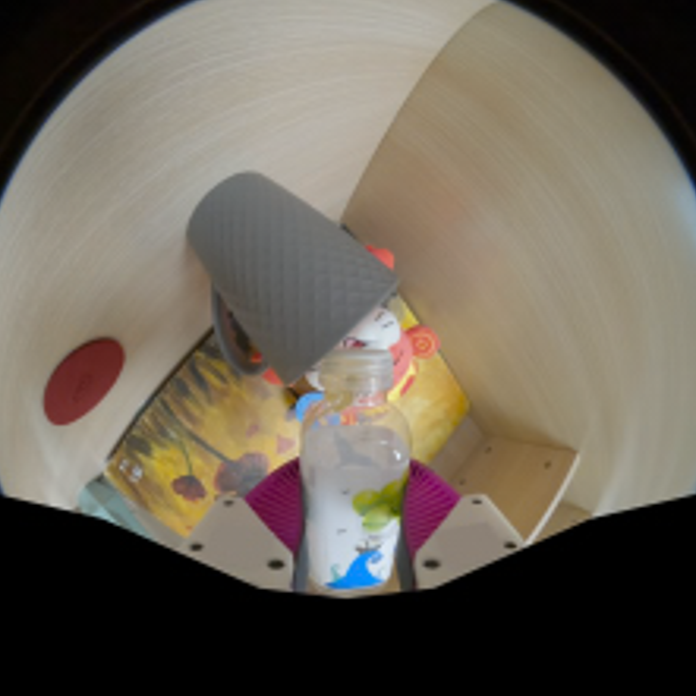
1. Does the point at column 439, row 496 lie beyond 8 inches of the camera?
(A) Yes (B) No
B
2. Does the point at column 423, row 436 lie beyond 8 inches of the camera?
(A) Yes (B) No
A
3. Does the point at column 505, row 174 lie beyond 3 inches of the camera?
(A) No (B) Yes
B
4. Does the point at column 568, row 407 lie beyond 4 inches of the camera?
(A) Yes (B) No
A
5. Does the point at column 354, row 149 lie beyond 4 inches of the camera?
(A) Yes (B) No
A
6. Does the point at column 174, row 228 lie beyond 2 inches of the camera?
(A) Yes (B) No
A
